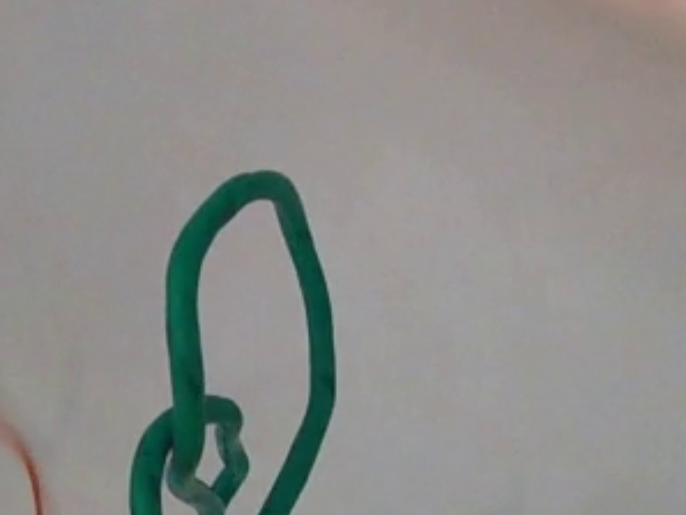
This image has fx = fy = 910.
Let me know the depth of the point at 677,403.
Somewhere near 0.200 metres.

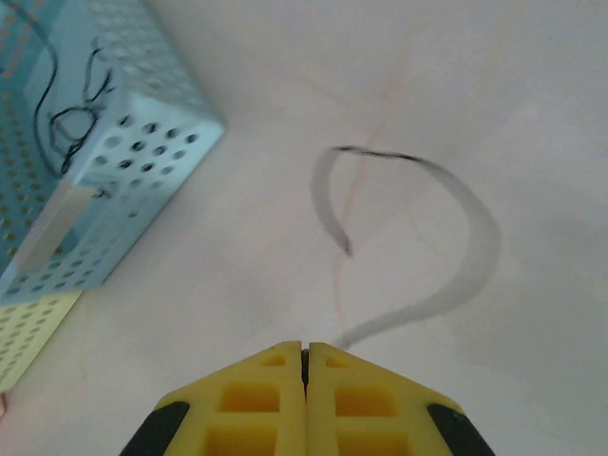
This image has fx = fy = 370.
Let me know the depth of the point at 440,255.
Somewhere near 0.175 metres.

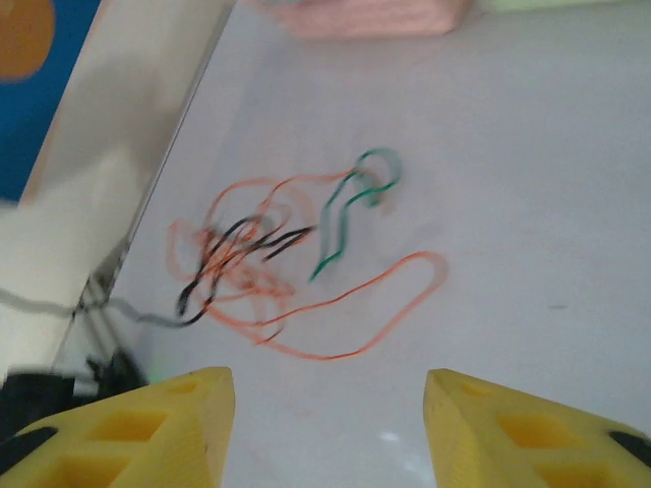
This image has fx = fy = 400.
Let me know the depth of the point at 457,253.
Somewhere near 0.234 metres.

